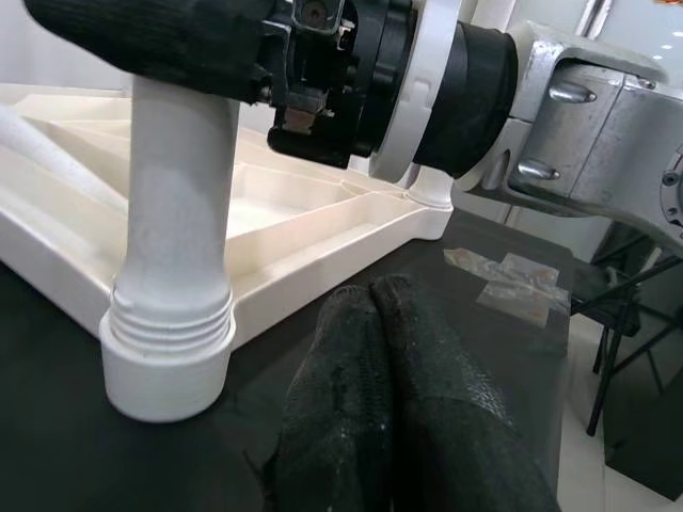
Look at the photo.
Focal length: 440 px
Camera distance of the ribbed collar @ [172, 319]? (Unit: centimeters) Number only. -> 17.5
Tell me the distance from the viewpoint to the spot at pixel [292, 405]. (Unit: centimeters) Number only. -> 6.4
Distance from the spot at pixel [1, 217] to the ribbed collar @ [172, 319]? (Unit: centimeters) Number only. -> 14.1
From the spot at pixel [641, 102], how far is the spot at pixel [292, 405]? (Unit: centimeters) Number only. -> 12.8
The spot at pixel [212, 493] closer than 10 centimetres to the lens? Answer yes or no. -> no
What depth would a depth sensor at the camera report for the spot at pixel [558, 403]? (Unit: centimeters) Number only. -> 27.9
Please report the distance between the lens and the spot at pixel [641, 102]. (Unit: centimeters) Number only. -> 12.3
